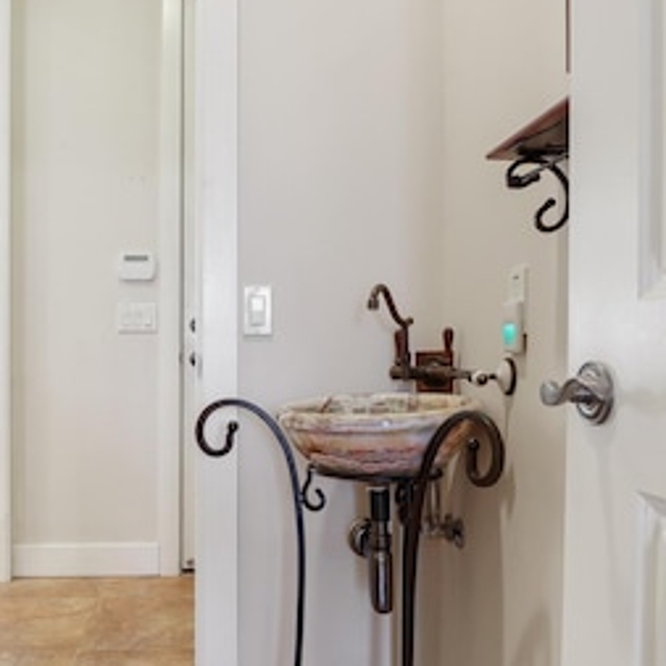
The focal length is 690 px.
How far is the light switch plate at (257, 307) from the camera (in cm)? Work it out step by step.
Edges: (257, 284), (257, 336)
Real size ~ 12.0 cm
Size in pixels = 336 - 284 = 52 px
Depth = focal length * real size / size in pixels = 690 * 12.0 / 52 = 159.2 cm
